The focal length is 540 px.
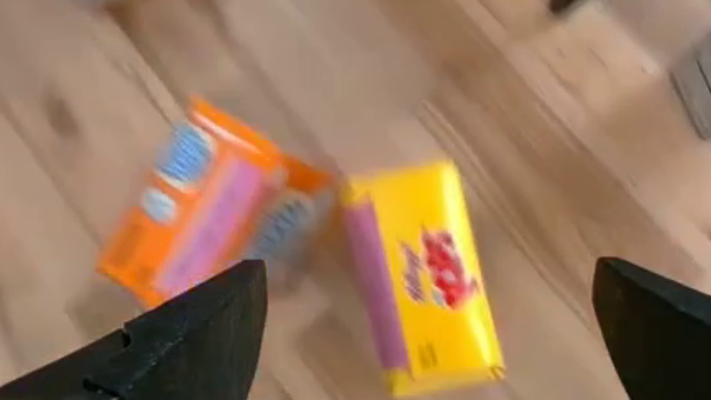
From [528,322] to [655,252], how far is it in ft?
0.248

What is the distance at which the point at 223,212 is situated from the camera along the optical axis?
7.53 inches

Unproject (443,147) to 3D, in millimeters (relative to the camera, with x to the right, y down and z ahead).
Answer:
(50, -30, 302)

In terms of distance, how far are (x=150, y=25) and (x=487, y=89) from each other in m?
0.215

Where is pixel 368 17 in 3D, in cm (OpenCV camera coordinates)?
(0.8, -10.8, 31.8)

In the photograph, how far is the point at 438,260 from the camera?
0.564 ft

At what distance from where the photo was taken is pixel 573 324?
27.9cm

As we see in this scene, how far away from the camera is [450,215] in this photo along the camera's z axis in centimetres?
17.4

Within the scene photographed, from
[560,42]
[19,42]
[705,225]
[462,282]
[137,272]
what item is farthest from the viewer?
[19,42]

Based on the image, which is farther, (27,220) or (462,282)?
(27,220)

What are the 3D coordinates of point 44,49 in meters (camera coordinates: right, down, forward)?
(-0.204, -0.099, 0.362)

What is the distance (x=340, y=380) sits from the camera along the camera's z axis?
302 millimetres

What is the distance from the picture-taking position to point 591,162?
284mm

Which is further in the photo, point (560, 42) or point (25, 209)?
point (25, 209)

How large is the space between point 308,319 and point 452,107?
0.145 m

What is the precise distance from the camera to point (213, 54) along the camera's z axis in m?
0.336

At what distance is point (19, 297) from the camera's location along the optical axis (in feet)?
1.145

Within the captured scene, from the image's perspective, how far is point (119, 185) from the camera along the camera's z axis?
1.121ft

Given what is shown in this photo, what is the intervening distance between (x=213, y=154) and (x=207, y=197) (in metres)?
0.015

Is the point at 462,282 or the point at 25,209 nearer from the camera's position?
the point at 462,282

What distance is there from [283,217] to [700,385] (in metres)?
0.178

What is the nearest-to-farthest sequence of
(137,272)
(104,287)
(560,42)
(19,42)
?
(137,272), (560,42), (104,287), (19,42)
